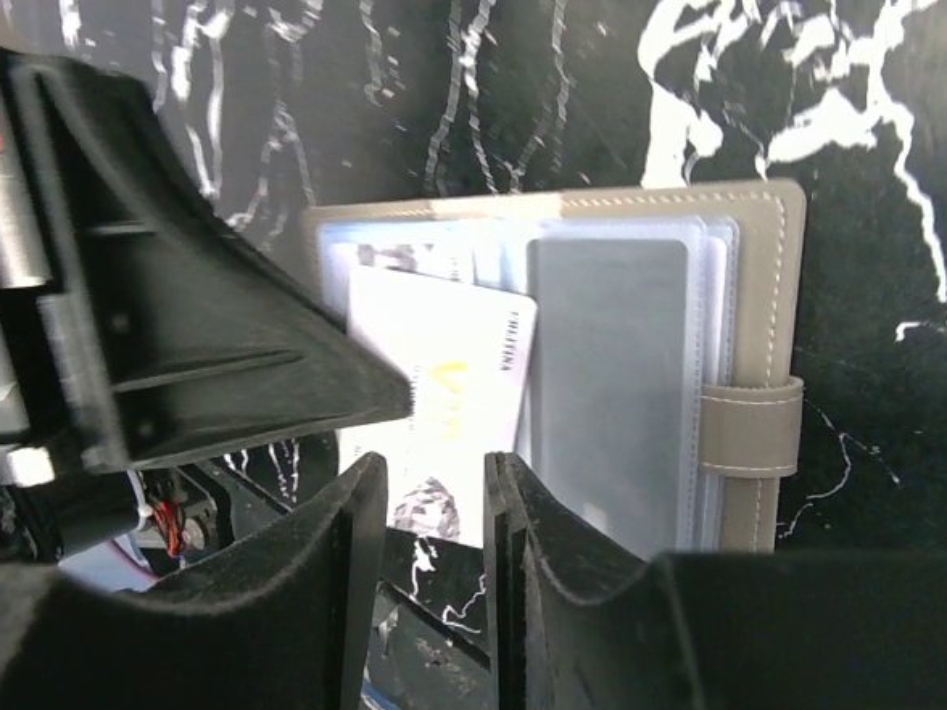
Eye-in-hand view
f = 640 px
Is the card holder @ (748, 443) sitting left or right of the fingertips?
right

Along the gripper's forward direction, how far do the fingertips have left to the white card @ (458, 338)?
4.6 cm

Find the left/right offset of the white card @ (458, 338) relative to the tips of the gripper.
0.6 cm right

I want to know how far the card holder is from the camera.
13.4 cm

